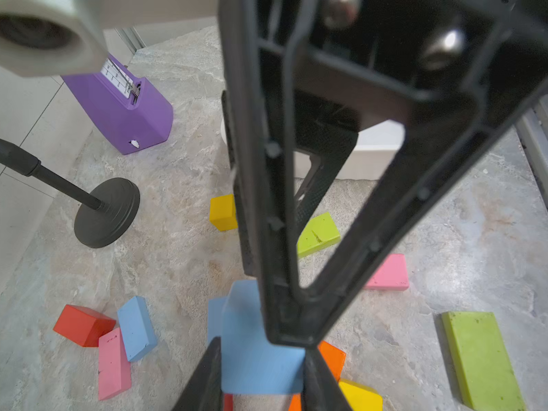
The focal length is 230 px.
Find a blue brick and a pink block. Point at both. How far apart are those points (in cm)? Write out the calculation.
Blue brick: pixel (138, 336), depth ≈ 24.7 cm
Pink block: pixel (113, 363), depth ≈ 24.2 cm
Gap across the image ≈ 3.5 cm
Depth gap = 24.7 - 24.2 = 0.5 cm
Straight-line distance = √(gap across the image² + depth gap²) = √(3.5² + 0.5²) = 3.5 cm
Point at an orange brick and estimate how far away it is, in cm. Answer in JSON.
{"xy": [333, 354], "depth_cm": 18.9}
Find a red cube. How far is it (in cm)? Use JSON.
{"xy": [81, 324], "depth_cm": 25.9}
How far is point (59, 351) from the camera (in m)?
0.28
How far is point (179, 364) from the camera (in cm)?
23.5
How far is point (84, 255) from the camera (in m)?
0.34
